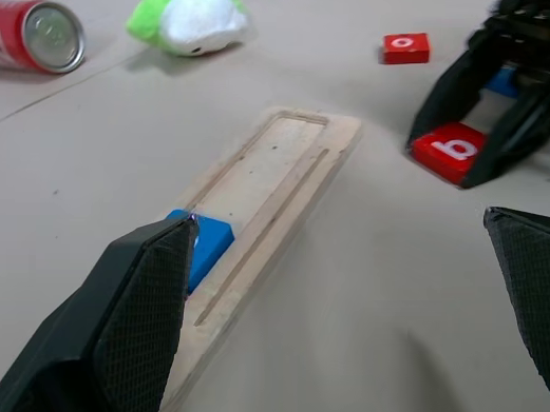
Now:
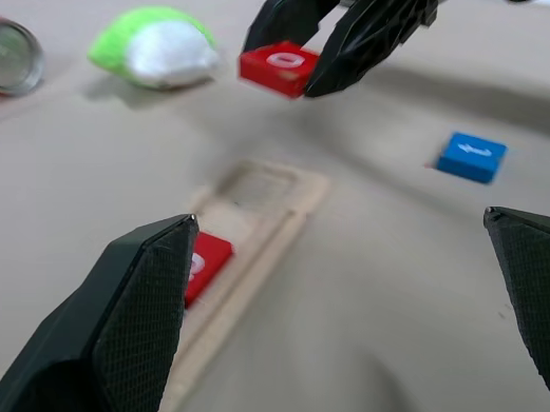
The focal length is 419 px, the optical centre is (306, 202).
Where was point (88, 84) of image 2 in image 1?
[128, 57]
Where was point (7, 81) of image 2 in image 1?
[57, 60]
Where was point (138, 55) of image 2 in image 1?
[172, 24]
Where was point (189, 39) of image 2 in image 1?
[218, 4]
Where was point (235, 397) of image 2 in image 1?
[282, 302]
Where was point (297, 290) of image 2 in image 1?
[333, 215]
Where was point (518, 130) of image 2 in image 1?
hidden
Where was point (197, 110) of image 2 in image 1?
[230, 71]
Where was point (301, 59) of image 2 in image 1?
moved
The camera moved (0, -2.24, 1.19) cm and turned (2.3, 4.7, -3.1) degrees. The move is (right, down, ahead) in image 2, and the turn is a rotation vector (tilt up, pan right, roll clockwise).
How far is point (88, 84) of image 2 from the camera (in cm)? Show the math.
Same point in image 1: (128, 57)
Lens distortion: small
With the camera's turn undone = (128, 57) rotated by (-2.3, -4.7, 3.1) degrees = (97, 60)
Disparity in y = 60 - 84 = -24 px
Pixels from centre = 60 - 202 = -142 px
Depth = (focal length * move down - pixels from centre * move ahead) / disparity = (419 * (-2.24) - (-142) * 1.19) / (-24) = (-938.56 - (-168.98)) / (-24) = -769.58 / (-24) = 32.1 cm
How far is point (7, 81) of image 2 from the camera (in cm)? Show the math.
Same point in image 1: (57, 60)
Lens distortion: too large to triangulate
Depth: about 30.1 cm
